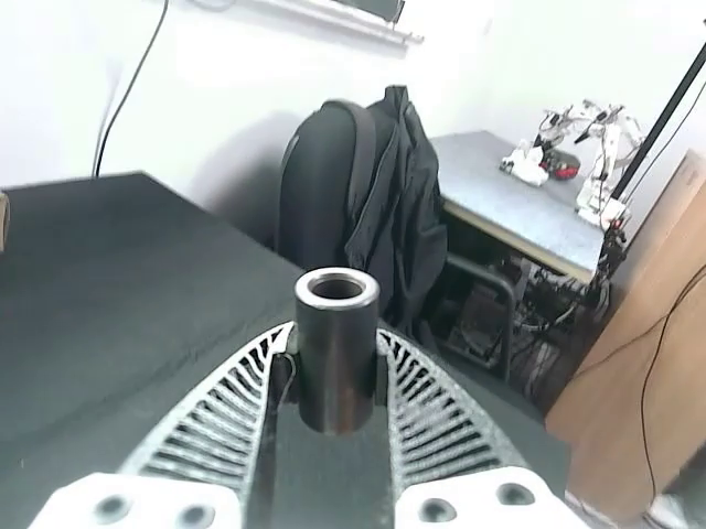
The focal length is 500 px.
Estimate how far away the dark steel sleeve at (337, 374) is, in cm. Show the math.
Physical size: about 4.1 cm
Edge pixels: (337, 268), (337, 433)
Apparent size = 433 - 268 = 165 px
Distance = focal length * physical size / apparent size = 500 * 4.1 / 165 = 12.4 cm
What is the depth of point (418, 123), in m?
1.002
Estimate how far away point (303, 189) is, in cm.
77.7
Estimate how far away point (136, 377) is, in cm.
37.5
